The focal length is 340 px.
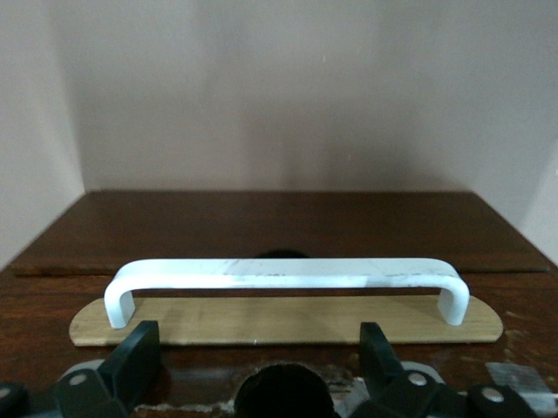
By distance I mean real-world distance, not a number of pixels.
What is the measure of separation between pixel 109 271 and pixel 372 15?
0.235 m

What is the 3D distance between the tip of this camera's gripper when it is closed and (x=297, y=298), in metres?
0.029

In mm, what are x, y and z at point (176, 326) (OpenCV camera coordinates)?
(-50, 54, 161)

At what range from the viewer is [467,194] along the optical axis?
0.935 feet

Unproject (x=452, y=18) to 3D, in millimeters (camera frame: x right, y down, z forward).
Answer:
(117, -133, 229)

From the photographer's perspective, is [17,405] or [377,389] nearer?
[17,405]

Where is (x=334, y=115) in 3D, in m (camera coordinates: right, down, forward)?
(0.041, -0.076, 0.263)

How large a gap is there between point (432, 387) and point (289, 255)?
0.118m

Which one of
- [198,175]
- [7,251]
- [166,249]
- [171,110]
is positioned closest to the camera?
[166,249]

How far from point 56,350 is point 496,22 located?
1.071 feet

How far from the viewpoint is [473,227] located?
239 millimetres

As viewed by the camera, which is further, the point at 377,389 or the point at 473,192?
the point at 473,192

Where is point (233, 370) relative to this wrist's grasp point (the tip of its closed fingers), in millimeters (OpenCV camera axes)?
(-11, 6, -19)

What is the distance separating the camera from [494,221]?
24.7 centimetres

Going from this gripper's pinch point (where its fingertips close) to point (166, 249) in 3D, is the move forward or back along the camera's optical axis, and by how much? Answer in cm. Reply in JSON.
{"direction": "forward", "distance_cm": 4.8}

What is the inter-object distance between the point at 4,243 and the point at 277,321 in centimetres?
30.6

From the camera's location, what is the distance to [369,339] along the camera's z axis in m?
0.135

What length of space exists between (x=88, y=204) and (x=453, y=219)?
278 mm

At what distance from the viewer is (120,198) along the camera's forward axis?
0.268 metres

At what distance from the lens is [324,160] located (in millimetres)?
282

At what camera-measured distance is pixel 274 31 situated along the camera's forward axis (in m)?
0.232

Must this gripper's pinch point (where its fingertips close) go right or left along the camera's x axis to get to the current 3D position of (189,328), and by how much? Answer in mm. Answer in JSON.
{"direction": "left", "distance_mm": 33}

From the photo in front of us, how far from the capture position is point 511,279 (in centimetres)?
19.5

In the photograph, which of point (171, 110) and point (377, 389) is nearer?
point (377, 389)

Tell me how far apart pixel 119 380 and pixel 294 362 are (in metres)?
0.071

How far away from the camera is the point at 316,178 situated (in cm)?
29.0

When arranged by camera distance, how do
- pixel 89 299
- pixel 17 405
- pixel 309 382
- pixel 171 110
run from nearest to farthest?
pixel 17 405, pixel 309 382, pixel 89 299, pixel 171 110
